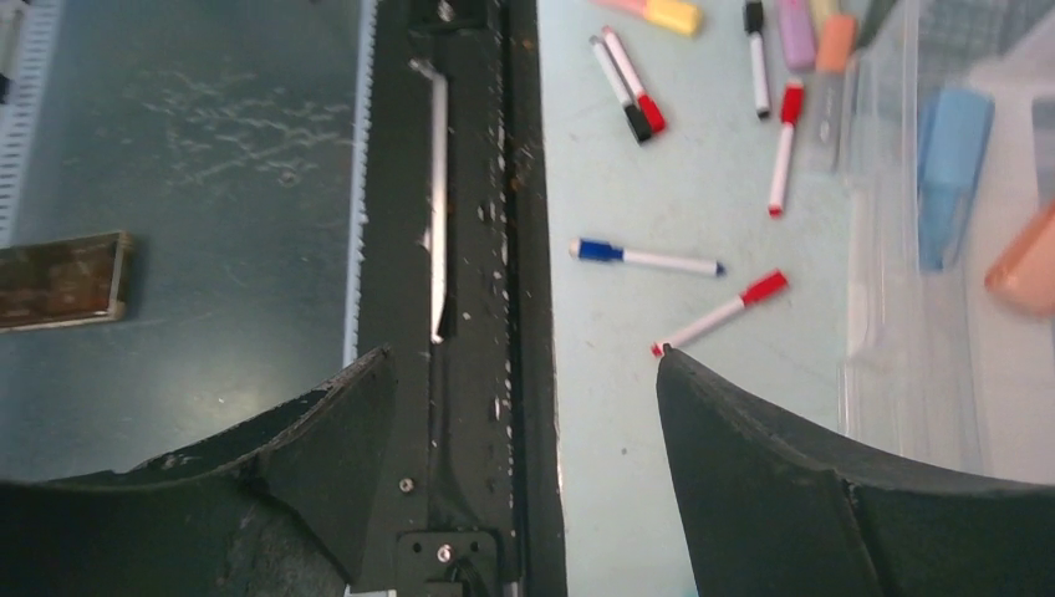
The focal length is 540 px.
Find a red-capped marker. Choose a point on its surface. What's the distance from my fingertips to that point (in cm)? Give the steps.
Where the fingertips would meet: pixel (526, 359), depth ≈ 14.9 cm
Red-capped marker: pixel (770, 285), depth ≈ 37.0 cm
Ahead = object depth − fingertip depth = 37.0 − 14.9 = 22.1 cm
Right of the fingertips ≈ 16.7 cm
Down from the fingertips ≈ -2.6 cm
Distance = √(ahead² + right² + down²) = √(22.1² + 16.7² + (-2.6)²) = 27.8 cm
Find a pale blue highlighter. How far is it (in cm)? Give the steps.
Position in the image: (957, 112)
Edge pixels: (923, 269), (962, 90)
Size in the image = √((962 − 923)² + (269 − 90)²) = 183 px
Real size ≈ 8.2 cm
Depth = focal length × real size ÷ size in the image = 540 × 8.2 ÷ 183 = 24.2 cm
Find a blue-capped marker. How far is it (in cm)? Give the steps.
Position in the image: (587, 249)
Edge pixels: (570, 247), (724, 269)
Size in the image = √((724 − 570)² + (269 − 247)²) = 156 px
Real size ≈ 11.1 cm
Depth = focal length × real size ÷ size in the image = 540 × 11.1 ÷ 156 = 38.4 cm
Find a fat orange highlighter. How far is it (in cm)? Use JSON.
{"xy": [1020, 279], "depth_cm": 21.6}
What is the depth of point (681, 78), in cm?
43.2
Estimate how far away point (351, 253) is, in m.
0.43
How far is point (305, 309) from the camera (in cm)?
42.5
